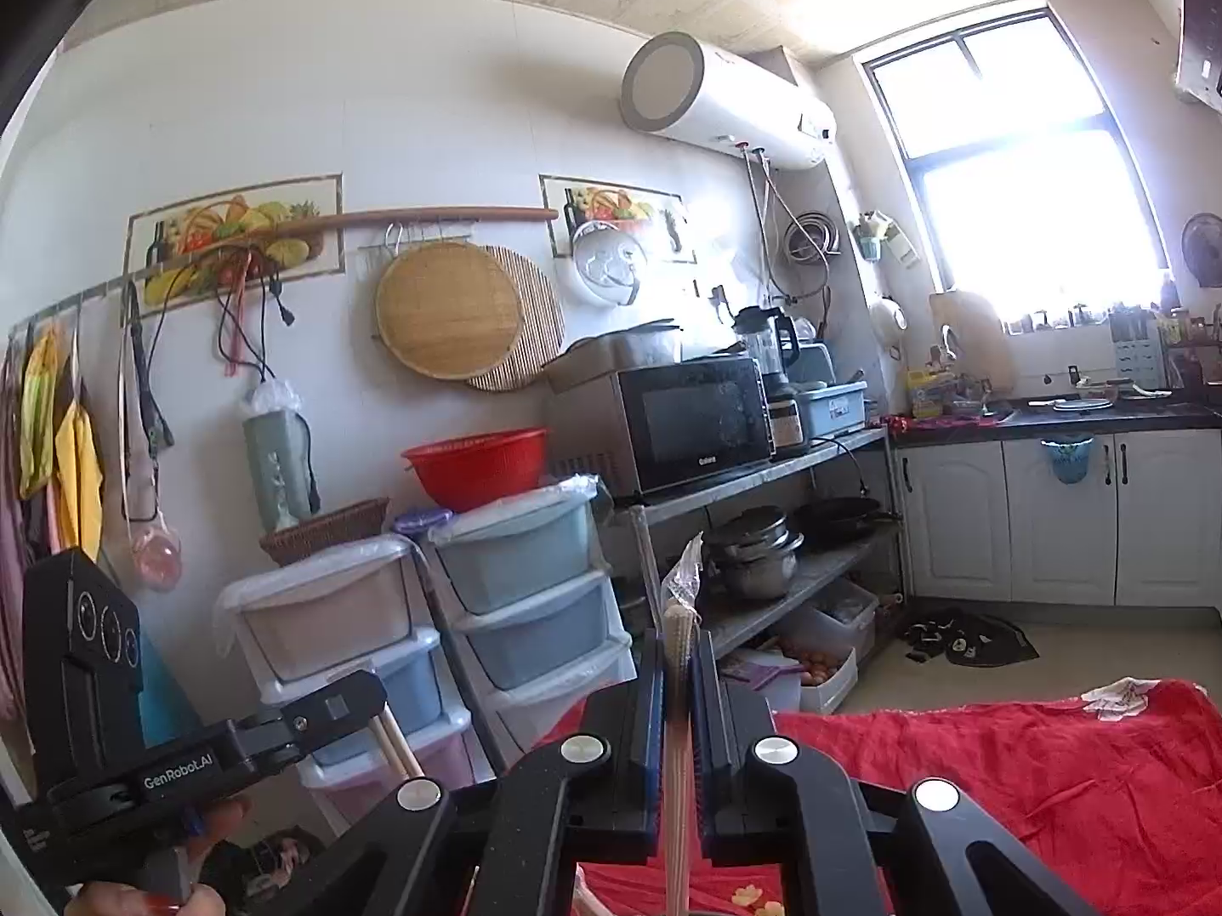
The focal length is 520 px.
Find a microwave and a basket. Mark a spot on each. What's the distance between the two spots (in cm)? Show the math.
Microwave: at (654, 429), depth ~ 107.2 cm
Basket: at (469, 471), depth ~ 88.4 cm
Gap in the image plane ~ 34.0 cm
Depth gap = 107.2 - 88.4 = 18.8 cm
Total distance = sqrt(gap in the image plane**2 + depth gap**2) = sqrt(34.0**2 + 18.8**2) = 38.9 cm
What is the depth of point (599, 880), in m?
0.377
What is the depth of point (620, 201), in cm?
146.5
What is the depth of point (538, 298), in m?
1.258
